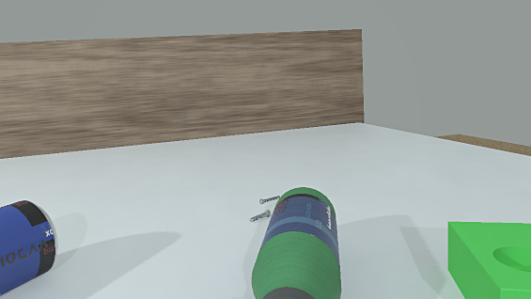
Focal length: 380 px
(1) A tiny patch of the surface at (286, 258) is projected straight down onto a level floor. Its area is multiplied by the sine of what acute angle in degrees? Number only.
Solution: 68
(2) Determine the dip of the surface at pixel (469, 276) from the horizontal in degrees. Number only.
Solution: 90
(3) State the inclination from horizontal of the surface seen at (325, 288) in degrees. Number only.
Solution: 65
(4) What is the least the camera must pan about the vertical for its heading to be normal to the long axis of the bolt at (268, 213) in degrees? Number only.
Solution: 44
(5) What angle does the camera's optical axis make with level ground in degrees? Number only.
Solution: 11
